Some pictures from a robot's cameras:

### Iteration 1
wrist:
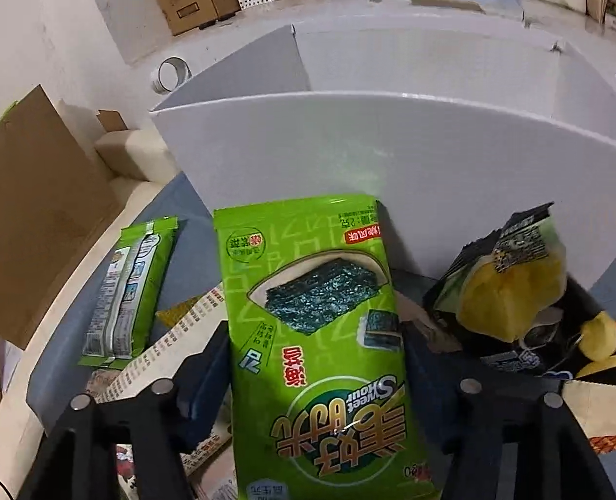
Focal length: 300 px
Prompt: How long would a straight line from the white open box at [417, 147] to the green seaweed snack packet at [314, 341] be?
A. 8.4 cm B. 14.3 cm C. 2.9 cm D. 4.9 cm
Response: A

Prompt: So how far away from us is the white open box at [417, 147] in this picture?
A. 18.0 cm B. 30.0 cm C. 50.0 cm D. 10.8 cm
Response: D

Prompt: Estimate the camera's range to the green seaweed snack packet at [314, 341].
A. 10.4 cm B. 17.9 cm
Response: A

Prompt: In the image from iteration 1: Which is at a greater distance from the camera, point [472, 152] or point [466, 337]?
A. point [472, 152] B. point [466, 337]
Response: B

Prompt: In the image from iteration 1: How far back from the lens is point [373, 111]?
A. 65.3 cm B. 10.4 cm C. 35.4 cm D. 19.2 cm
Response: B


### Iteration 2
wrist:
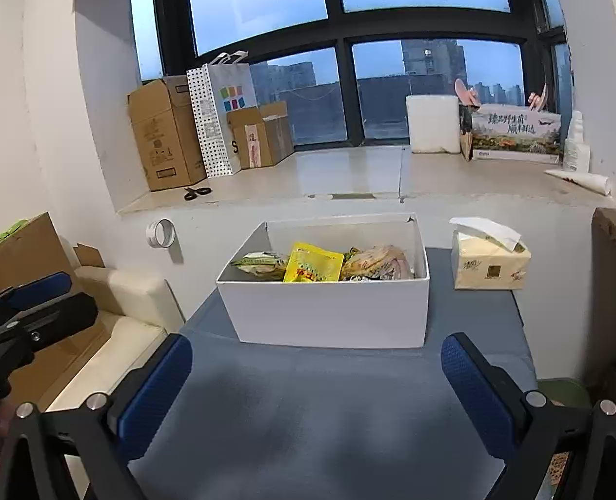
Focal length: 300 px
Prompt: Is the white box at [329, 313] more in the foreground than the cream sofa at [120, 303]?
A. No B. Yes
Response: B

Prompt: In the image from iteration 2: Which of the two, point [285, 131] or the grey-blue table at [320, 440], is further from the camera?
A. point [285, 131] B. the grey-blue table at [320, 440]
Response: A


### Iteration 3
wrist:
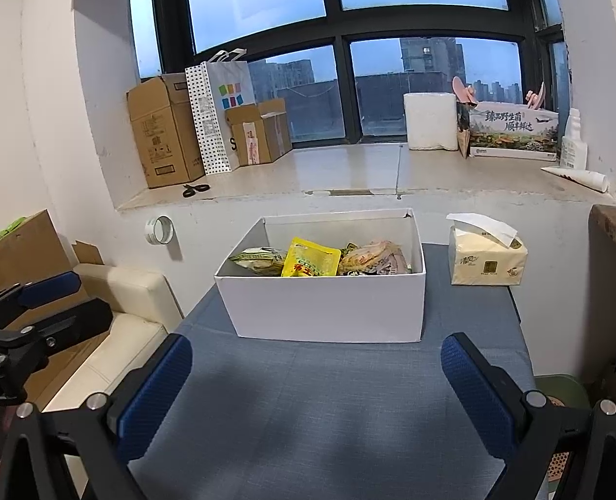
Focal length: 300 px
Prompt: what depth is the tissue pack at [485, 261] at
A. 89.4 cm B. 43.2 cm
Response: B

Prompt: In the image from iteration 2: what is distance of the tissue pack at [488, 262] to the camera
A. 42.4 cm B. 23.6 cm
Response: A

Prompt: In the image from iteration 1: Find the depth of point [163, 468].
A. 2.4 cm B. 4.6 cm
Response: B

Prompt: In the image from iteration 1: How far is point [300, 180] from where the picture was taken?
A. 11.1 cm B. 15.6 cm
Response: B

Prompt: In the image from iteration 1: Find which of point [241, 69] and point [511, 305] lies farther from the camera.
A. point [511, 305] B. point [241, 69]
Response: B

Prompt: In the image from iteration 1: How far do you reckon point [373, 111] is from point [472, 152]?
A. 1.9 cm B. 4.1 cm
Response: B

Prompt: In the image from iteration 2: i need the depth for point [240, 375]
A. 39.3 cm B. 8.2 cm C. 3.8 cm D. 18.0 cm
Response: A

